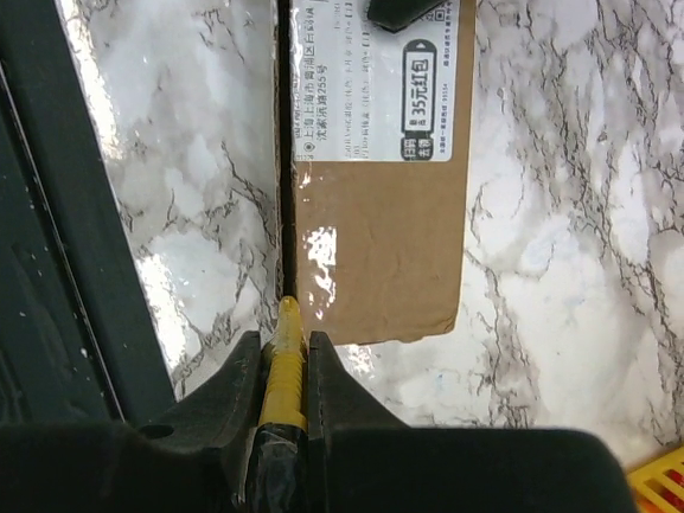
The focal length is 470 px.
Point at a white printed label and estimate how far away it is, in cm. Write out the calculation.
Location: (371, 88)
Edges: (293, 77), (454, 77)
Size in the image = 454 - 293 = 161 px
Real size ≈ 6.2 cm
Depth = focal length · real size / size in the image = 470 · 6.2 / 161 = 18.1 cm
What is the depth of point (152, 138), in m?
0.234
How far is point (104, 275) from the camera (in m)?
0.248
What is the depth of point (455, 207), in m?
0.188
